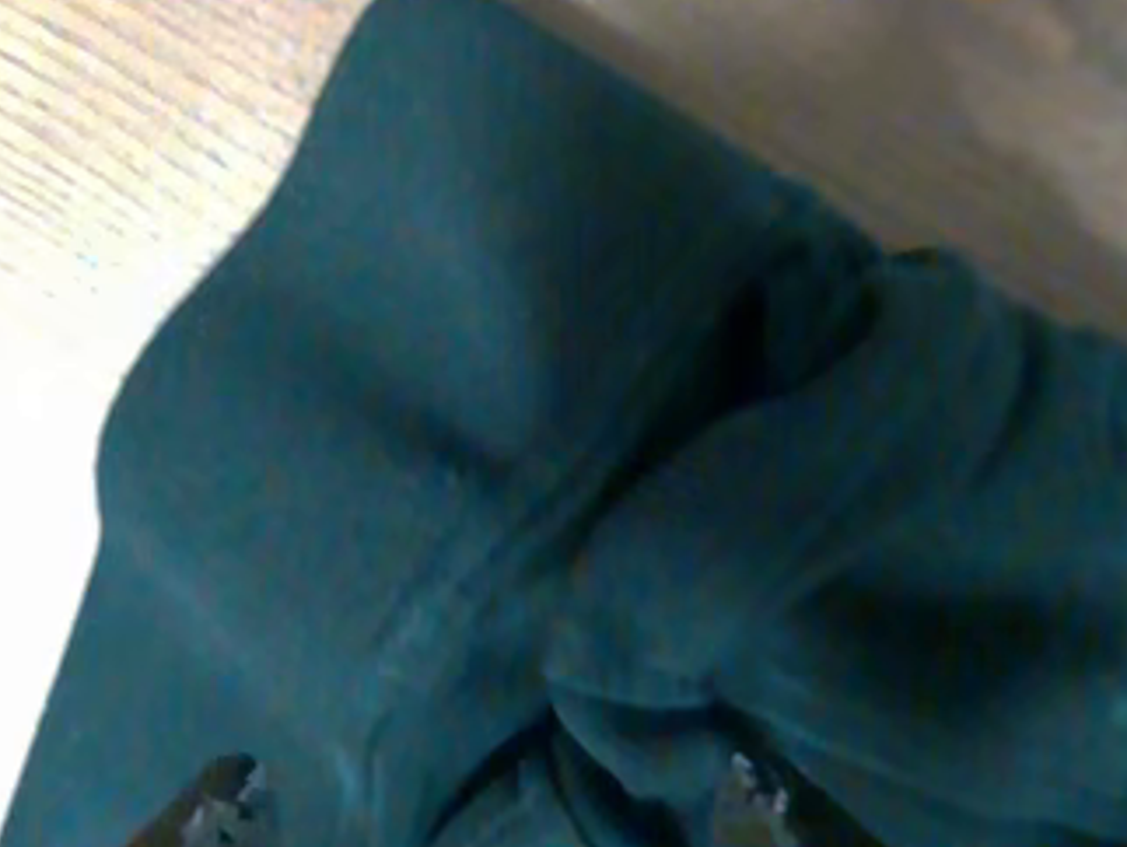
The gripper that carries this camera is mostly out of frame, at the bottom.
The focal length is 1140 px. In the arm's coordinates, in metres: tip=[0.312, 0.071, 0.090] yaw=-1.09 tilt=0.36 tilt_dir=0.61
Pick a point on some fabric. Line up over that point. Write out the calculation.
Fabric: at (610, 474)
Where the gripper would land: (517, 572)
Offset right in the picture: about 0.015 m
Offset up in the picture: about 0.016 m
Picture right, in the arm's axes = (cos(yaw), sin(yaw)) = (cos(-1.09), sin(-1.09)) = (0.462, -0.887)
Picture up, in the arm's axes = (-sin(yaw), cos(yaw)) = (0.887, 0.462)
Move = offset right * picture right + offset up * picture up = 0.015 * (0.462, -0.887) + 0.016 * (0.887, 0.462) = (0.021, -0.006) m
New position = tip + move = (0.312, 0.071) + (0.021, -0.006) = (0.333, 0.065) m
Distance to move = sqrt(0.021^2 + (-0.006)^2) = 0.022 m
Lined up before the move (within 0.02 m)? 0.022 >= 0.02, so no
